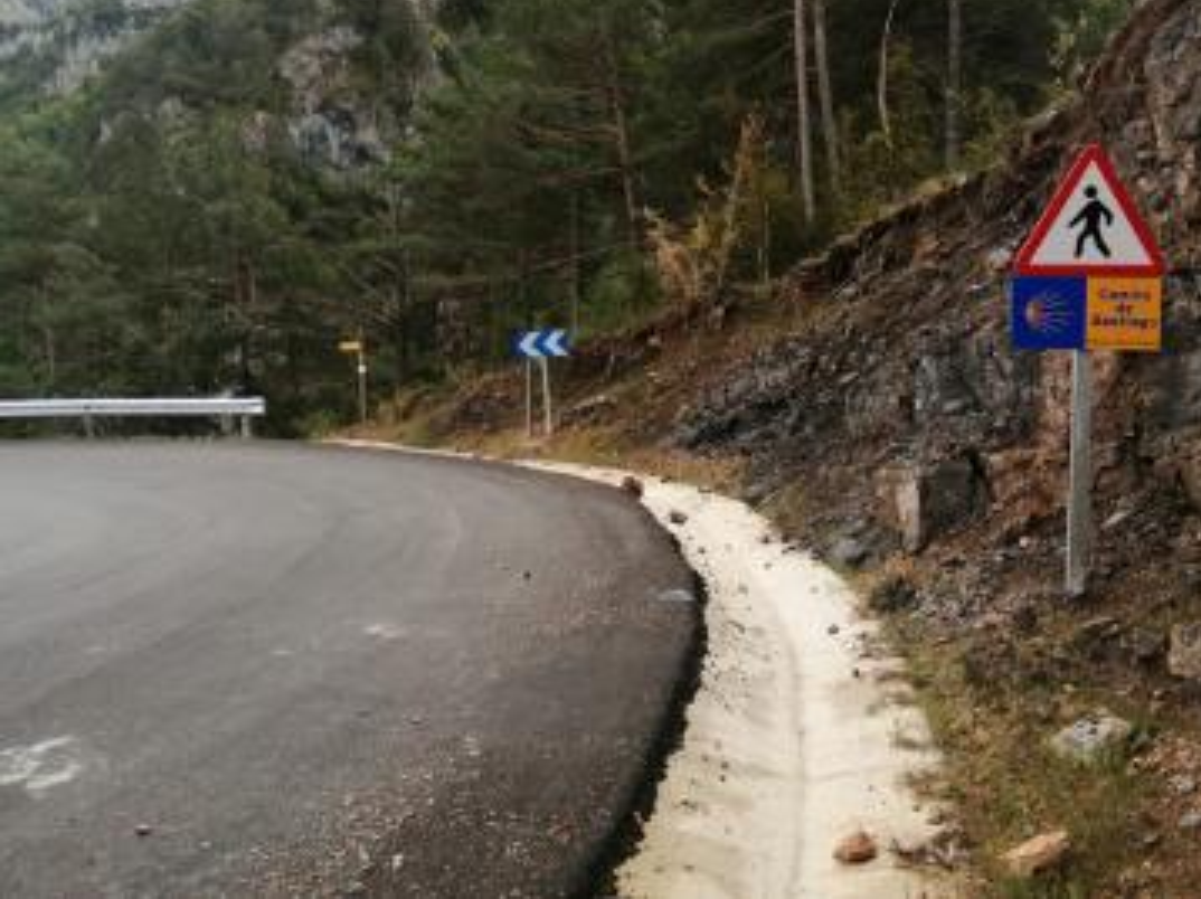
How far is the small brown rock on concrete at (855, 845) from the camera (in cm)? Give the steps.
Edge pixels: (834, 848), (877, 848)
True size ≈ 16.4 cm
Apparent size = 877 − 834 = 43 px
Focal length ≈ 1260 px
Depth = focal length × true size ÷ apparent size = 1260 × 16.4 ÷ 43 = 480.6 cm
